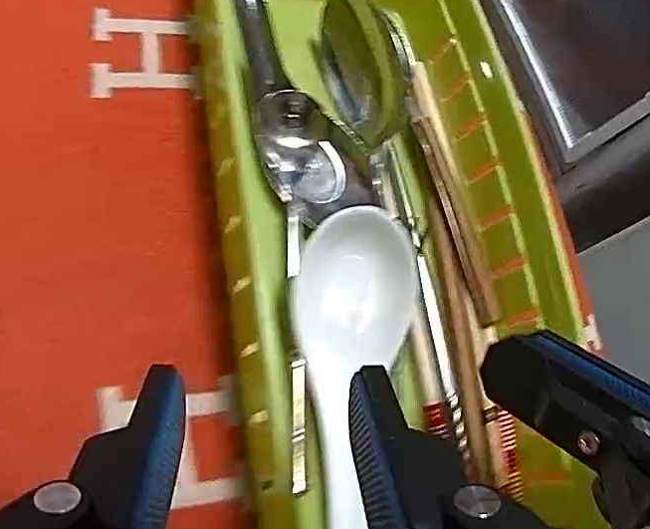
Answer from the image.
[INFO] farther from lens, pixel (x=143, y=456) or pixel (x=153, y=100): Pixel (x=153, y=100).
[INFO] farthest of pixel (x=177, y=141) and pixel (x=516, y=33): Pixel (x=516, y=33).
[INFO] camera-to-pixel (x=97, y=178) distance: 7.9 inches.
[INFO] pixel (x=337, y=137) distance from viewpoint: 9.0 inches.
